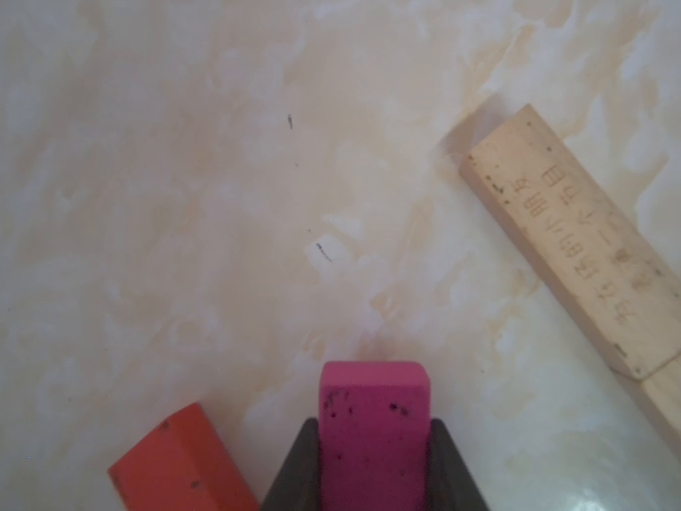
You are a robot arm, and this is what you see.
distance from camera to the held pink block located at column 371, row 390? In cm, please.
8.4cm
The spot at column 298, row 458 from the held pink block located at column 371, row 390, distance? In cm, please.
2.2cm
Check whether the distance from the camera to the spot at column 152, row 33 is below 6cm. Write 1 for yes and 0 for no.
0
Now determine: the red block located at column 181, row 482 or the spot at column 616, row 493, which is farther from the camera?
the red block located at column 181, row 482
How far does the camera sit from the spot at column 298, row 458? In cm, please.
8.0cm
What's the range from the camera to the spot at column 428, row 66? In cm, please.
11.5cm
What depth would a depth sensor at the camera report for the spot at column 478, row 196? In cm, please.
10.8cm
